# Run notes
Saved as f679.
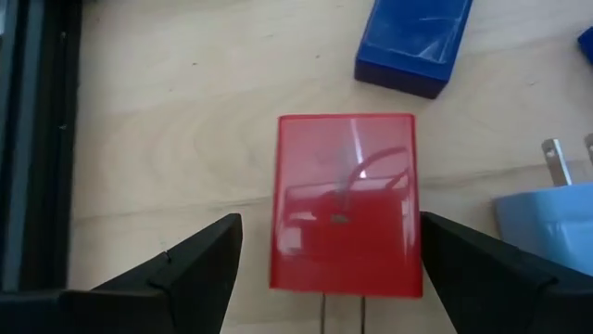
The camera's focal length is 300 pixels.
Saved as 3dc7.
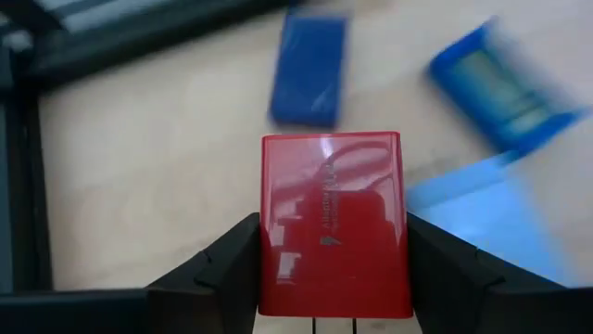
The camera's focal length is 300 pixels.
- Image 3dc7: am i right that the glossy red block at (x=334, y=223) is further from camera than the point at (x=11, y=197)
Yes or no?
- No.
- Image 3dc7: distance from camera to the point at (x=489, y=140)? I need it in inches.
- 6.2 inches.
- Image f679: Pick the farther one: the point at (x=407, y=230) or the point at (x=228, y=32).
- The point at (x=228, y=32).
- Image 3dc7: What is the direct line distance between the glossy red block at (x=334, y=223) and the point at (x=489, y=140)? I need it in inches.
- 4.6 inches.
